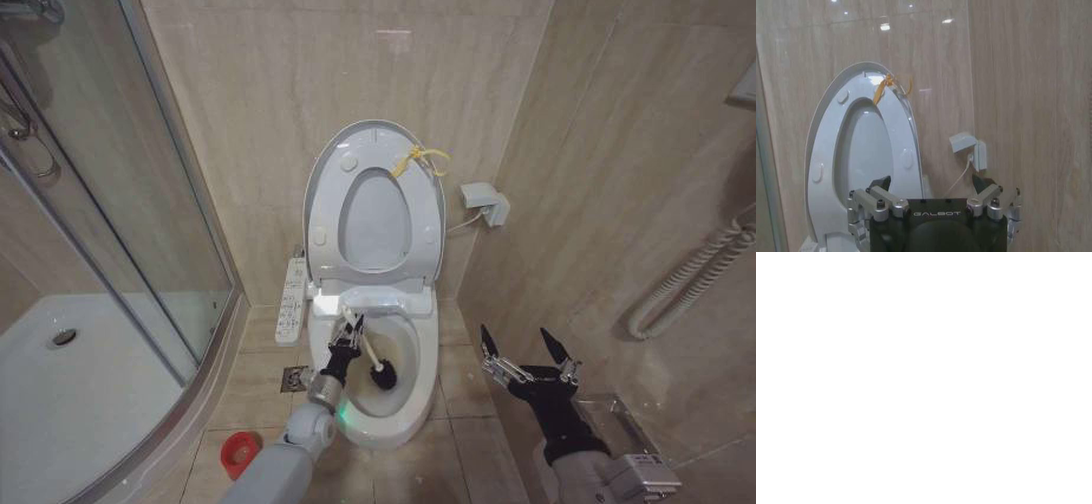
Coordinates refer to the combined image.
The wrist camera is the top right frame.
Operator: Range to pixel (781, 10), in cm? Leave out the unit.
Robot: 82.6
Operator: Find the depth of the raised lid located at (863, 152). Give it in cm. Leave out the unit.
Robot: 62.0
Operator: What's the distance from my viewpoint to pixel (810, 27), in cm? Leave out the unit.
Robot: 83.9
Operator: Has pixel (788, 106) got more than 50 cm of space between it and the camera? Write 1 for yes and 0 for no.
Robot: 1
